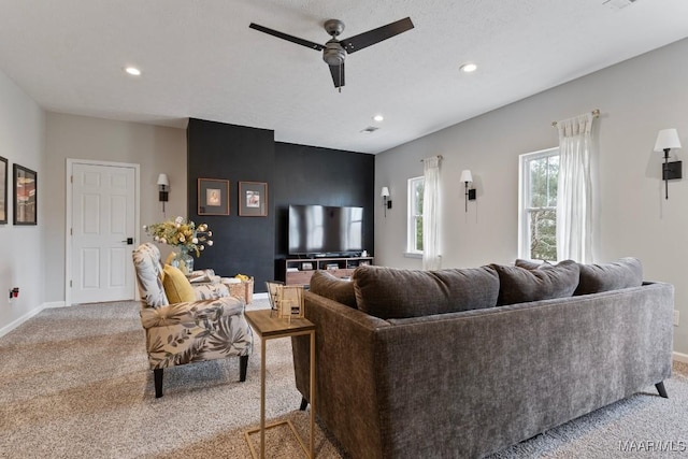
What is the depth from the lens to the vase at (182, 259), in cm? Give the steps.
Edges: (183, 247), (183, 272)
True size across the line of sight ≈ 25.8 cm
Size in the image = 272 - 247 = 25 px
Focal length ≈ 340 px
Depth = focal length * true size / size in the image = 340 * 25.8 / 25 = 350.9 cm
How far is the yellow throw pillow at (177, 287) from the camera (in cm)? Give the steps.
Edges: (168, 264), (179, 303)
True size across the line of sight ≈ 29.6 cm
Size in the image = sqrt((179 - 168)^2 + (303 - 264)^2) = 41 px
Depth = focal length * true size / size in the image = 340 * 29.6 / 41 = 245.5 cm
